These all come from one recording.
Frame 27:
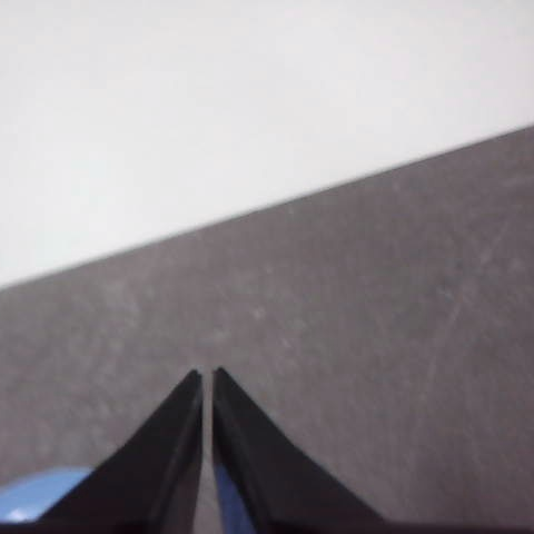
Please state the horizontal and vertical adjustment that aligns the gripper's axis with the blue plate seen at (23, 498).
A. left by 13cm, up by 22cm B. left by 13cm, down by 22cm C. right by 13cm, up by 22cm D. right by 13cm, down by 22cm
B
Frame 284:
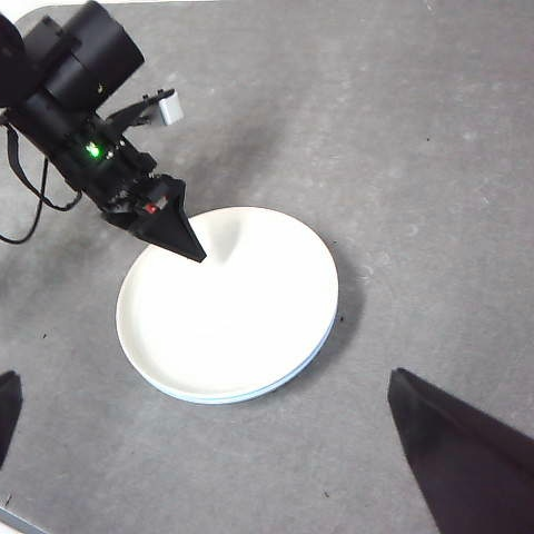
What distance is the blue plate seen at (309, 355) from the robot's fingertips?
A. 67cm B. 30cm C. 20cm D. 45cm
B
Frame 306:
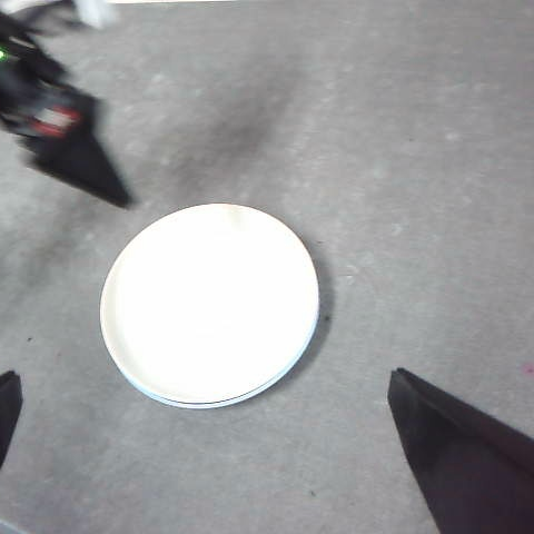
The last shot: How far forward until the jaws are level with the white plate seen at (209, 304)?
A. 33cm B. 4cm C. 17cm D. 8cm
A
